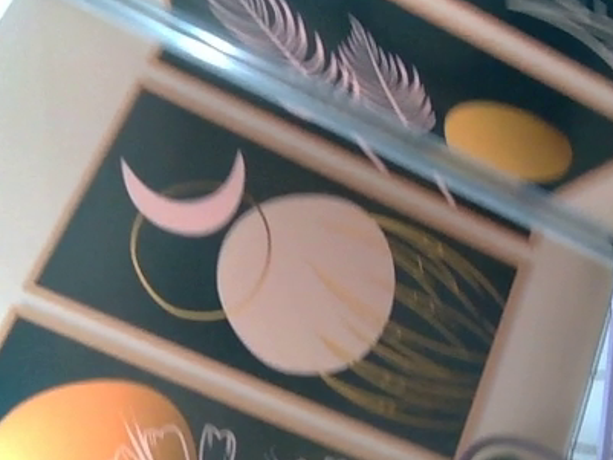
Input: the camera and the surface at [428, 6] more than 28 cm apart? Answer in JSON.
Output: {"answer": true}
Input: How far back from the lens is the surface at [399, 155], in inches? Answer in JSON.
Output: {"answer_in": 35.5}
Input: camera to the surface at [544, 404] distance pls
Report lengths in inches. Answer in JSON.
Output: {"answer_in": 33.8}
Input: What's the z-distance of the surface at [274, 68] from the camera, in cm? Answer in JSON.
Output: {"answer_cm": 87.8}
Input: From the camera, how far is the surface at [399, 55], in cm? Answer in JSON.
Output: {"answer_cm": 75.5}
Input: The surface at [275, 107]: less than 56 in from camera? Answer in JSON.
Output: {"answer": true}
